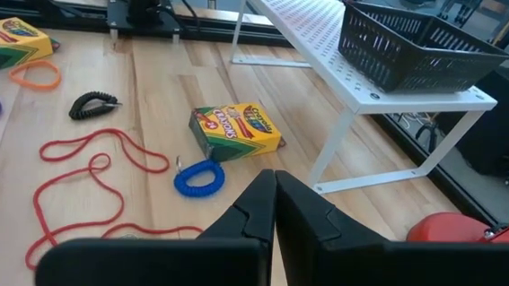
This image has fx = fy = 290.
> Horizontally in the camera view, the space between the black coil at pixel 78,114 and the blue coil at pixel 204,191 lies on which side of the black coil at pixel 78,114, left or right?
Right.
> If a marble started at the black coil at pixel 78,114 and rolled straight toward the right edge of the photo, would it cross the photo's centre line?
Yes.
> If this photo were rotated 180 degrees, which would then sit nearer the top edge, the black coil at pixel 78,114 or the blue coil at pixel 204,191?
The blue coil.
